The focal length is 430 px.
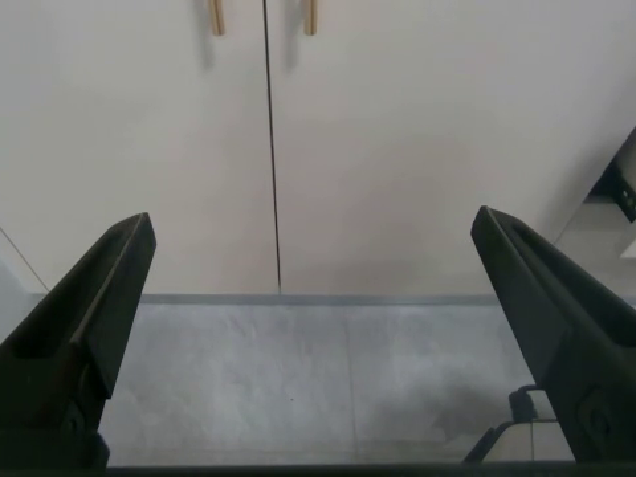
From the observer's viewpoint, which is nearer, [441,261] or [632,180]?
[632,180]

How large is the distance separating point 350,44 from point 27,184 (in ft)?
1.316

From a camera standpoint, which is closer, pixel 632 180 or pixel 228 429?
pixel 632 180

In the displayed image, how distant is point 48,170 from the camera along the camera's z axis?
466mm

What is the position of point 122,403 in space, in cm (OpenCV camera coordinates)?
(-31.3, 26.4, 65.8)

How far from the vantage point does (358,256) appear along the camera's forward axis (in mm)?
614

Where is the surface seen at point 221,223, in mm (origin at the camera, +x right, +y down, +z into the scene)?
(-125, -20, 546)

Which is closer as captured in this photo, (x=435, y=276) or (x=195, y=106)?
(x=195, y=106)

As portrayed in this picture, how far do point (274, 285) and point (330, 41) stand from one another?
0.381 m

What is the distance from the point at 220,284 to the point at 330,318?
0.755 feet

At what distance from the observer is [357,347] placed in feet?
2.470

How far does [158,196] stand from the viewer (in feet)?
1.658

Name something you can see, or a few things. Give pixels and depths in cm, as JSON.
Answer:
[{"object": "cabinet doors", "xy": [280, 133], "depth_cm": 44.6}]

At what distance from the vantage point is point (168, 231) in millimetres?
552

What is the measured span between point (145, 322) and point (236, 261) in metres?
0.266

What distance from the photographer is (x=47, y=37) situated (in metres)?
0.356

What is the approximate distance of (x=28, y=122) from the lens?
16.49 inches

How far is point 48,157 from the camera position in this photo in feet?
1.481
